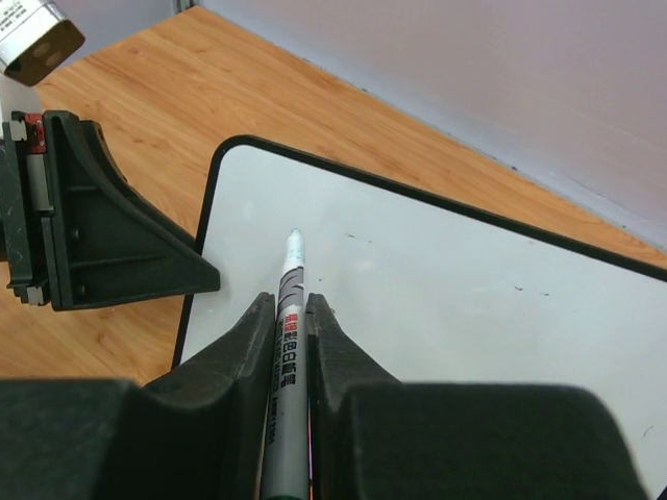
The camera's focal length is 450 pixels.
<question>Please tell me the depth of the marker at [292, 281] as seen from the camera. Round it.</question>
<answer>About 16cm.</answer>
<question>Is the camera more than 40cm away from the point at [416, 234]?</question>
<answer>No.</answer>
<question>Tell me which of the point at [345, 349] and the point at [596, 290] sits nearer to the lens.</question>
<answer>The point at [345, 349].</answer>
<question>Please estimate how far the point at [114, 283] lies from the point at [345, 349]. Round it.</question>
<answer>About 18cm.</answer>
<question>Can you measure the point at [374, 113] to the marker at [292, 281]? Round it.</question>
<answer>About 47cm.</answer>
